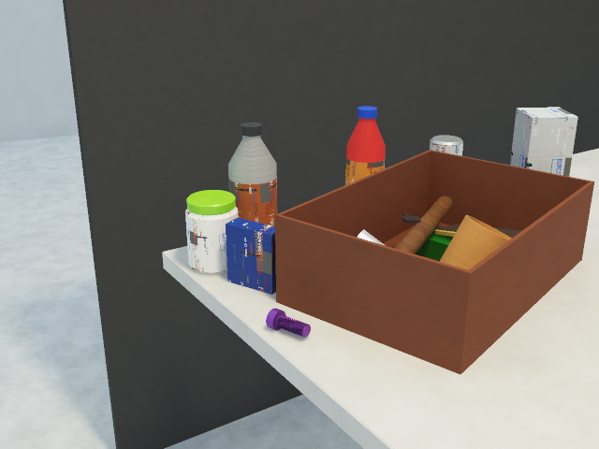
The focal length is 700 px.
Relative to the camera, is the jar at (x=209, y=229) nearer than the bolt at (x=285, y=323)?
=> No
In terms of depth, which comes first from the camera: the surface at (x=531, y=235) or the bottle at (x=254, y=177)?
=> The surface at (x=531, y=235)
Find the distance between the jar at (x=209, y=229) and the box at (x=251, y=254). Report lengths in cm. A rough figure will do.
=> 7 cm
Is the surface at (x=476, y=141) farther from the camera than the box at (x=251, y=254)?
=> Yes
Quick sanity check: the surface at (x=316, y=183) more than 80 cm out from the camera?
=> Yes
